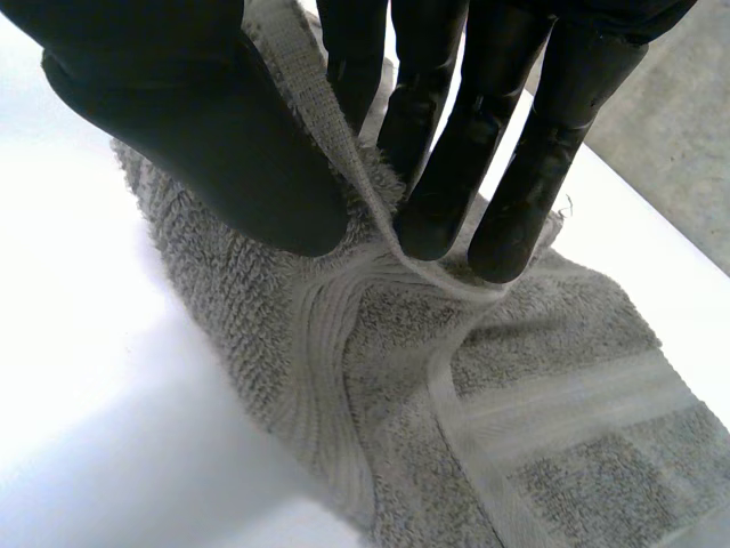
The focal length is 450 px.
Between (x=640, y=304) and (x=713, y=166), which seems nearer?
(x=640, y=304)

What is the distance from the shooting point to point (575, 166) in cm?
54.5

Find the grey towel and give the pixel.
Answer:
(536, 434)

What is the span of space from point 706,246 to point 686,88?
0.197 metres

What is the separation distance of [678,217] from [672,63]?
0.192 metres

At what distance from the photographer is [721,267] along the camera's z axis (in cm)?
55.5

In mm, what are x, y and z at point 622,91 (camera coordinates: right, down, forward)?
(350, -239, 597)

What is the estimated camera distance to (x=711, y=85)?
0.531 metres

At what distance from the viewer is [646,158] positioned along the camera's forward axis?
0.592 metres

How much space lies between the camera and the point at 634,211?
1.771ft

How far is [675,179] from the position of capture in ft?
1.881

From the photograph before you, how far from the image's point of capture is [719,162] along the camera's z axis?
0.539 meters

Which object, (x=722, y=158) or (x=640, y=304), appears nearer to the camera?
(x=640, y=304)

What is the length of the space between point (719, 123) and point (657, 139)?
0.063 metres

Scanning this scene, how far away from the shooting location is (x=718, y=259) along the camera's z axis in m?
0.557

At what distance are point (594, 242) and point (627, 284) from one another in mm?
49

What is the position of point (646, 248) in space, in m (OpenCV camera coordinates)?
(0.301, -0.023, 0.471)
